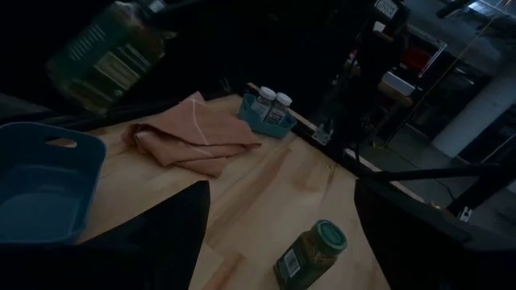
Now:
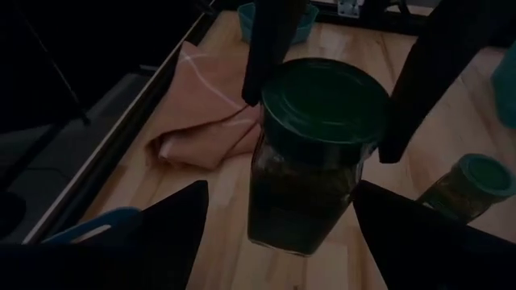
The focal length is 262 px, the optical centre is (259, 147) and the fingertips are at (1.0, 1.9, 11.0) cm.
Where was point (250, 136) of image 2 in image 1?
[202, 162]
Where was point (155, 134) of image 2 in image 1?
[142, 122]
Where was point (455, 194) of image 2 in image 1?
[309, 243]
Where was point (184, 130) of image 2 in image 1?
[162, 132]
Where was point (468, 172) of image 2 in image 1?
[320, 230]
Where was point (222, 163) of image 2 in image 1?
[173, 167]
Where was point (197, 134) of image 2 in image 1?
[168, 139]
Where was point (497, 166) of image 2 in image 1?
[338, 231]
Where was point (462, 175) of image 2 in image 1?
[316, 231]
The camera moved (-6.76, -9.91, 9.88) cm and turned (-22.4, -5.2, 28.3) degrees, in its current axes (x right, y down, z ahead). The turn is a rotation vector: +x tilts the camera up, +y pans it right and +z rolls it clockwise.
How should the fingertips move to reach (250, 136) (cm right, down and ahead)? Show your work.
In image 1: (202, 162)
Lens distortion: small
Corrected for the turn = (202, 162) rotated by (22.4, 5.2, -28.3) degrees = (213, 82)
Disparity in y = 82 - 136 = -54 px
Pixels from centre = 82 - 147 = -65 px
Depth = (focal length * move down - pixels from centre * move ahead) / disparity = (262 * (-9.91) - (-65) * 9.88) / (-54) = (-2596.42 - (-642.2)) / (-54) = -1954.22 / (-54) = 36.2 cm
Right of the camera = (x - centre x) * depth / focal length = (250 - 259) * 36.2 / 262 = -1.2 cm
Down from the camera = (y - centre y) * depth / focal length = (136 - 147) * 36.2 / 262 = -1.5 cm
Offset = (right, down, depth) - fingertips = (-1.2, -1.5, 36.2) - (1.0, 1.9, 11.0) = (-2.2, -3.4, 25.2) cm
Between the fingers? no
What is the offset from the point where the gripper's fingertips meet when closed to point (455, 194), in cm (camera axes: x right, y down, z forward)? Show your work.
In image 1: (309, 243)
Lens distortion: small
Corrected for the turn = (309, 243) rotated by (22.4, 5.2, -28.3) degrees = (345, 102)
Disparity in x = 345 - 455 = -110 px
Pixels from centre = 345 - 259 = 86 px
Depth = (focal length * move right - pixels from centre * move ahead) / disparity = (262 * (-6.76) - 86 * 9.88) / (-110) = (-1771.12 - 849.68) / (-110) = -2620.8 / (-110) = 23.8 cm
Right of the camera: about 18.0 cm
Down from the camera: about 4.3 cm
Offset = (right, down, depth) - fingertips = (18.0, 4.3, 23.8) - (1.0, 1.9, 11.0) = (17.0, 2.4, 12.8) cm
Between the fingers? no
